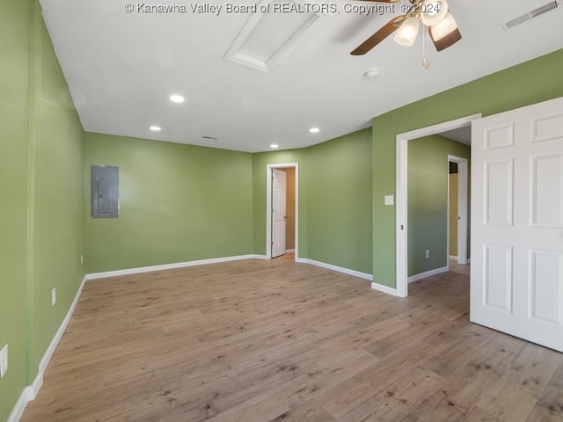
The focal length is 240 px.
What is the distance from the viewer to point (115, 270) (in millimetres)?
4344

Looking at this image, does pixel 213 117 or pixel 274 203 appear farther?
pixel 274 203

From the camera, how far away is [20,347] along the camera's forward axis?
4.71 ft

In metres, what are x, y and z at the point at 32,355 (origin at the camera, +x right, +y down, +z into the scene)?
(-1.59, 0.93, 1.56)

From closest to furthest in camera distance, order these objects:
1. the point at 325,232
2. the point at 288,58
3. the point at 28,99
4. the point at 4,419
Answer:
1. the point at 4,419
2. the point at 28,99
3. the point at 288,58
4. the point at 325,232

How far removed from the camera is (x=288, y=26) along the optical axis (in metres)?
1.80

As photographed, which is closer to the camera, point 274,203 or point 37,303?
point 37,303

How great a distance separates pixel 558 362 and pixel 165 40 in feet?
12.9

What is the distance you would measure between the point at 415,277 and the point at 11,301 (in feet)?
15.2

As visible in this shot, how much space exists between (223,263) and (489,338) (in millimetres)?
4391

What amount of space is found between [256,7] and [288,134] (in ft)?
9.13

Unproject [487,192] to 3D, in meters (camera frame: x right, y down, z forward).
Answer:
(2.03, -0.18, 2.40)

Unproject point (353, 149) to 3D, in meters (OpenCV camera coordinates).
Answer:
(1.27, -1.08, 4.33)

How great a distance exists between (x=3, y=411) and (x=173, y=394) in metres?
0.81

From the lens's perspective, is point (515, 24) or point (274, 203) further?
point (274, 203)

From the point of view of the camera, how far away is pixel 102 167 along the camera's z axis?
4.25m

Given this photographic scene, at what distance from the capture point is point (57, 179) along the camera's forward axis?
2.26 metres

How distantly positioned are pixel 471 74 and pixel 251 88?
2.22m

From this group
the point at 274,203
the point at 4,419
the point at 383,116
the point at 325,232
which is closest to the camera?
the point at 4,419

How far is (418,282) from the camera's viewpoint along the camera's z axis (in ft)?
12.9

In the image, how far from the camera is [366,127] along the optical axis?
3.98 metres

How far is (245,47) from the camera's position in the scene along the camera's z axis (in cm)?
203

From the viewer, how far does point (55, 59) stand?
2064 millimetres
